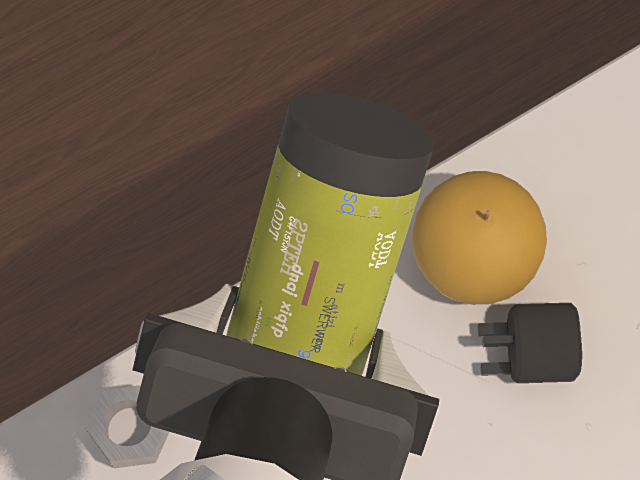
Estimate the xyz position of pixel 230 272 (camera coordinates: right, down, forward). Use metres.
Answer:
(-0.084, 0.031, 1.606)

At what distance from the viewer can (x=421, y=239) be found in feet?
2.942

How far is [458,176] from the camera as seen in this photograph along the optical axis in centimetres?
90.5

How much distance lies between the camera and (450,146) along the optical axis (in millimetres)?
1647

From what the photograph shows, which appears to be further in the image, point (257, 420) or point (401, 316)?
point (401, 316)

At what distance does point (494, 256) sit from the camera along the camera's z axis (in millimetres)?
880

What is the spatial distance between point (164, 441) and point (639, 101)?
1.086ft

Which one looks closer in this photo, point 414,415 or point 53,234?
point 414,415

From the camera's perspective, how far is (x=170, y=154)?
1.641 metres

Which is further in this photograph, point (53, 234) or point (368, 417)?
point (53, 234)

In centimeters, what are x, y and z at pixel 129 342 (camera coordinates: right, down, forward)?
(-17.7, 9.5, 158.5)

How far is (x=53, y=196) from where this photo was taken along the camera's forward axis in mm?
1627

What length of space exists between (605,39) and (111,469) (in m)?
0.927

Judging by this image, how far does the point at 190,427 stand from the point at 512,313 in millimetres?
360

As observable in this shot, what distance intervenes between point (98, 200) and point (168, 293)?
0.115 metres

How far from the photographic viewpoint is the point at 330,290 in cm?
61.3

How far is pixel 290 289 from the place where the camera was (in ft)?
2.020
